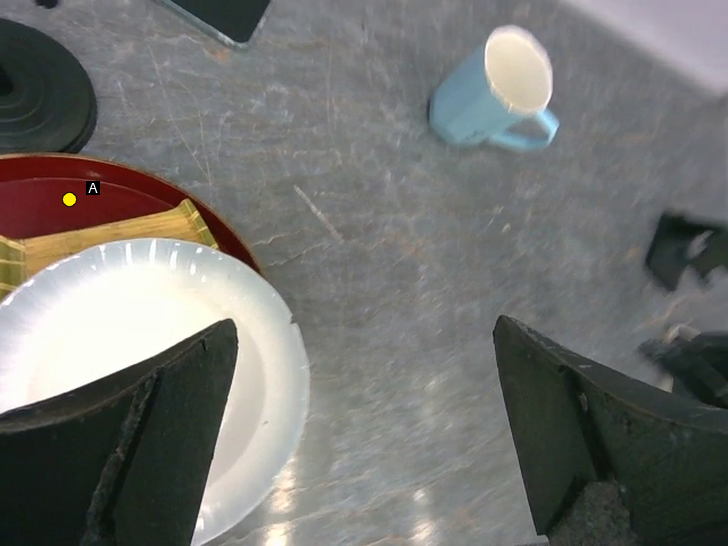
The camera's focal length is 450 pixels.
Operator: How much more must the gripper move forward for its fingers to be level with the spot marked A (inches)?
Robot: ~6.8 in
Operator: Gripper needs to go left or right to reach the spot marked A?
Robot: Left
